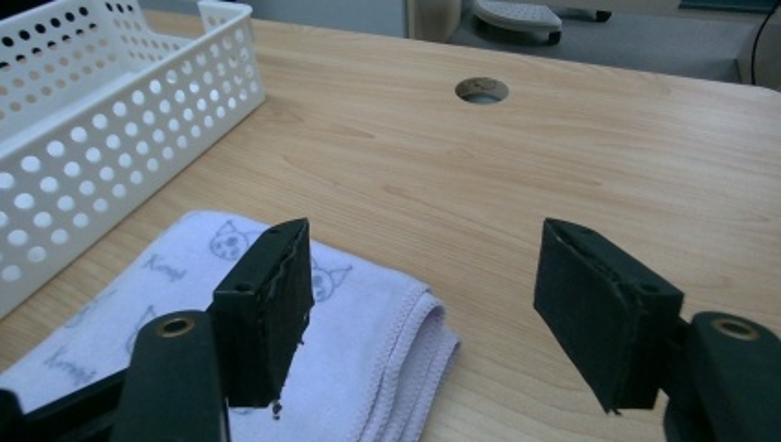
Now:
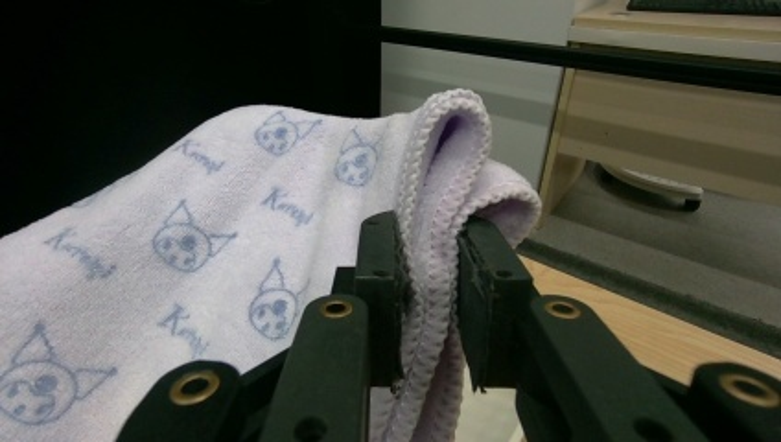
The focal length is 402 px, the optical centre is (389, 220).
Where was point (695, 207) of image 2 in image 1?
[557, 39]
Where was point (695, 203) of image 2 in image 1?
[557, 35]
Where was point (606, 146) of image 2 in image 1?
out of view
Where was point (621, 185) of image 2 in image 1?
[495, 31]
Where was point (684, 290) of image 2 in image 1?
hidden
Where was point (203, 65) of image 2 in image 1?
out of view
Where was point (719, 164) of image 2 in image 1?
out of view
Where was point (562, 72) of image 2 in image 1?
out of view
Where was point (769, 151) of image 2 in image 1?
out of view
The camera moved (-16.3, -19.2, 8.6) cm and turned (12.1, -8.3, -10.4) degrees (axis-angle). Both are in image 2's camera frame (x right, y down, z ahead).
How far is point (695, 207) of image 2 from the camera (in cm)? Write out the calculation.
Match in image 1: (557, 39)
Lens distortion: small
Corrected for the turn = (557, 39) rotated by (-12.1, 8.3, 10.4) degrees = (640, 161)
Disparity in x = 640 - 695 = -55 px
Pixels from centre = 640 - 389 = 251 px
Depth = (focal length · move right - pixels from centre · move ahead) / disparity = (402 · (-16.3) - 251 · 8.6) / (-55) = (-6552.6 - 2158.6) / (-55) = -8711.2 / (-55) = 158.4 cm
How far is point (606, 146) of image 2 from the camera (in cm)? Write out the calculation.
Match in image 1: out of view, so can't triangulate
Depth ≈ 123.4 cm
